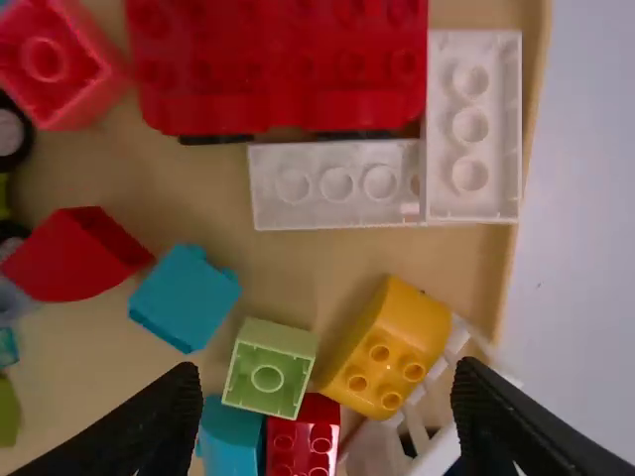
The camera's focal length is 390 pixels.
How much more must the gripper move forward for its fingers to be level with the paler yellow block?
1.9 inches

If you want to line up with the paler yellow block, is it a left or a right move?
right

